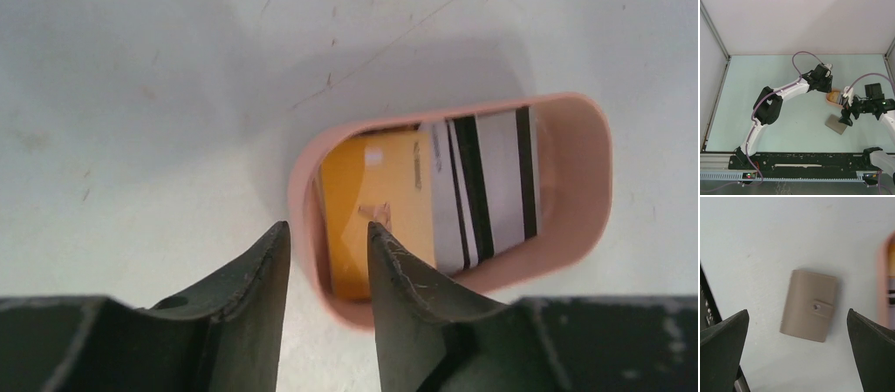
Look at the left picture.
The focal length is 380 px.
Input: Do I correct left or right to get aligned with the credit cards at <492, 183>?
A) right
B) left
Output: A)
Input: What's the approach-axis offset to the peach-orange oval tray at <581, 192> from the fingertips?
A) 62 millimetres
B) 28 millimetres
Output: A)
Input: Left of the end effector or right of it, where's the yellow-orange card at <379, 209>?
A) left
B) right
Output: B)
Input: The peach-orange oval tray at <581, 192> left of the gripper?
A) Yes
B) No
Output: B)
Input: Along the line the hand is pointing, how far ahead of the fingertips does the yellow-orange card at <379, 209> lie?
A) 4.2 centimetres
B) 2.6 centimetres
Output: B)
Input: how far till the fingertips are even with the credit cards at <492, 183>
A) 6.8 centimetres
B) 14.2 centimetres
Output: A)
